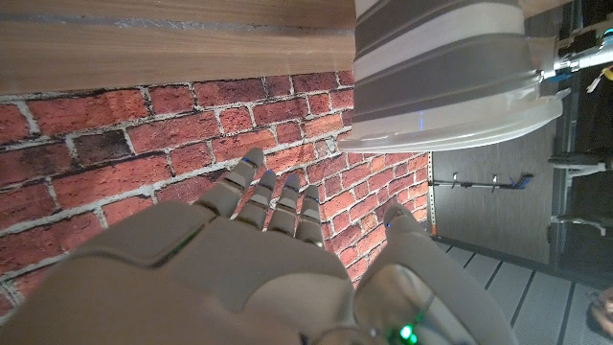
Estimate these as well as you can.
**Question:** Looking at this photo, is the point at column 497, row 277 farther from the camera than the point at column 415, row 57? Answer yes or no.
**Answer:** Yes.

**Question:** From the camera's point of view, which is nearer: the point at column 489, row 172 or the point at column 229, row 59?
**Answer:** The point at column 229, row 59.

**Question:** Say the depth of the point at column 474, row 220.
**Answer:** 2.032 m.

